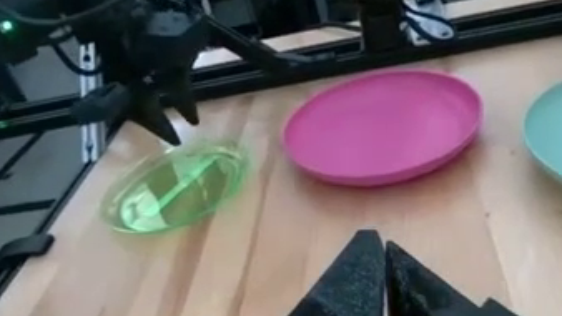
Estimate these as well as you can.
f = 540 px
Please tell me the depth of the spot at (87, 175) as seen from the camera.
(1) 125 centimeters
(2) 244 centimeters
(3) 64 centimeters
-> (3) 64 centimeters
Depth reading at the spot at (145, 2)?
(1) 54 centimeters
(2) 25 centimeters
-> (1) 54 centimeters
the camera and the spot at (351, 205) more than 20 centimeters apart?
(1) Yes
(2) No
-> (1) Yes
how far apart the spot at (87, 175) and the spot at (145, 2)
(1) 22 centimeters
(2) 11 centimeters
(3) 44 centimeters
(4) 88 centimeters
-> (1) 22 centimeters
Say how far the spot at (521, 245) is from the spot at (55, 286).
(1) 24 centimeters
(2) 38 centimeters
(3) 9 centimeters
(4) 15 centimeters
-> (2) 38 centimeters
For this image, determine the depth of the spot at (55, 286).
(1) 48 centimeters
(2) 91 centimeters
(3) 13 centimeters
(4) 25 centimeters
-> (1) 48 centimeters
